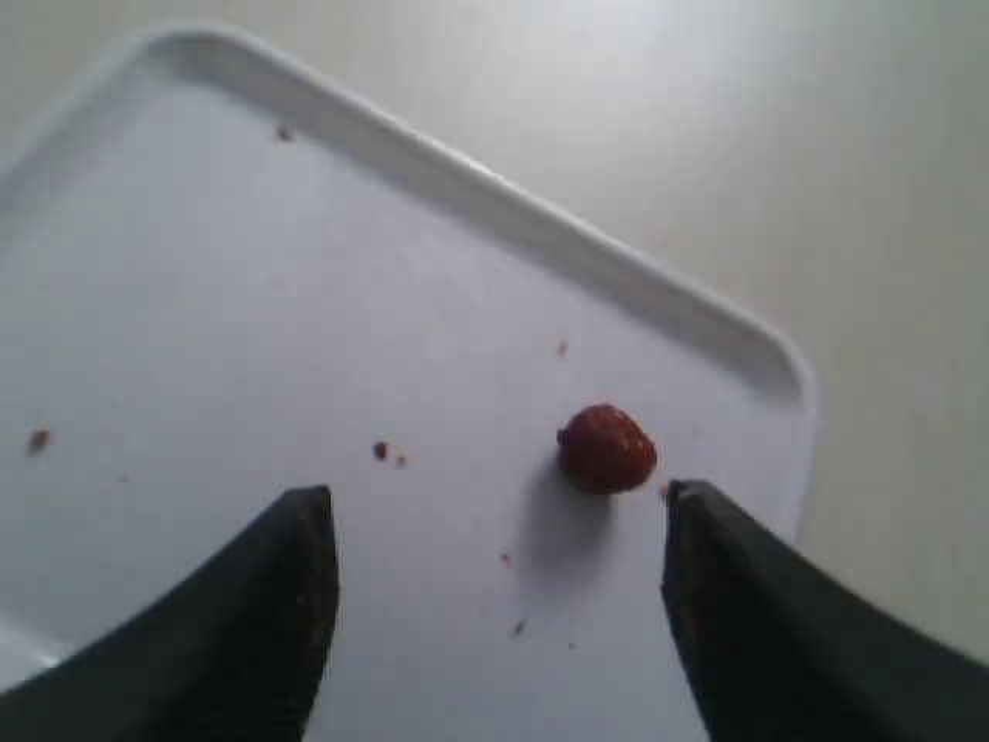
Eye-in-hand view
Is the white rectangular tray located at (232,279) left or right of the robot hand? Left
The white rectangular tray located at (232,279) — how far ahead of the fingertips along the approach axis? About 12.0 cm
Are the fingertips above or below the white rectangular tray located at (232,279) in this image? Below
